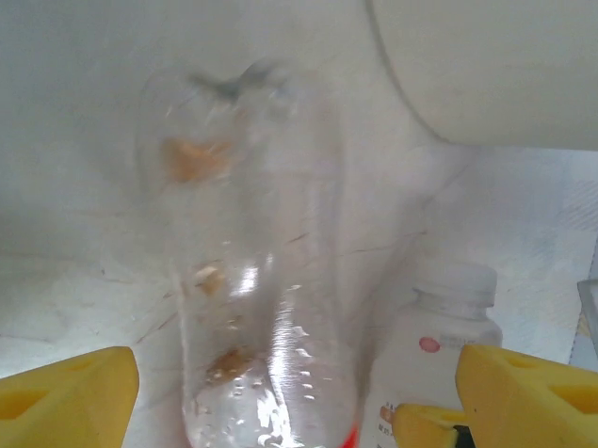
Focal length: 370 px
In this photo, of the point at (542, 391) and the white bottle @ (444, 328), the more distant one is the white bottle @ (444, 328).
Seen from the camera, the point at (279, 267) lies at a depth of 16.9 cm.
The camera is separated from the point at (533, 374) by 7.3 cm.
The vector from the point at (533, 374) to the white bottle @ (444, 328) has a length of 9.1 cm.
